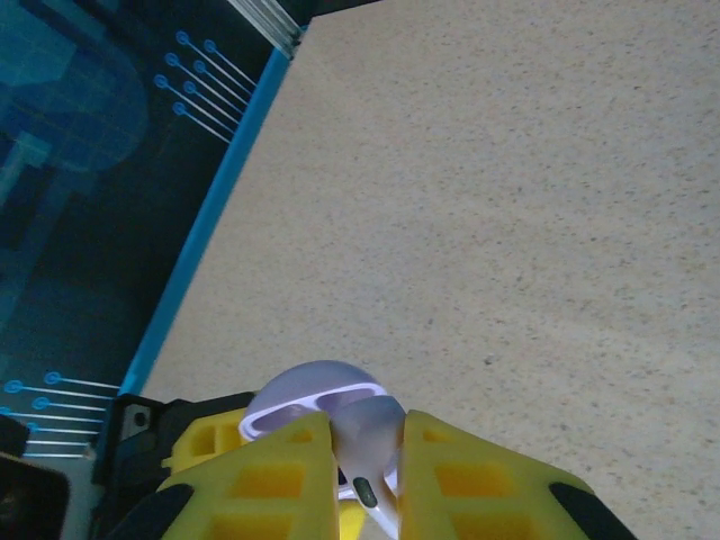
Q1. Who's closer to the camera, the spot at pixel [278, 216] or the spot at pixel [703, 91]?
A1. The spot at pixel [703, 91].

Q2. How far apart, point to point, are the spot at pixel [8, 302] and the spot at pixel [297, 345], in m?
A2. 0.393m.

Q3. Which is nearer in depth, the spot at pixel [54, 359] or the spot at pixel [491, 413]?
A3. The spot at pixel [491, 413].

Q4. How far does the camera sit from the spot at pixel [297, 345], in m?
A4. 0.482m.

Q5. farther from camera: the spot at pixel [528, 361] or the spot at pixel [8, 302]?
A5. The spot at pixel [8, 302].

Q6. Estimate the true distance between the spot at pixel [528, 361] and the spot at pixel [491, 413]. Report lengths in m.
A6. 0.049m.

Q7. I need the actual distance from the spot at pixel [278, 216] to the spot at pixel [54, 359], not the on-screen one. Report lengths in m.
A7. 0.375m.

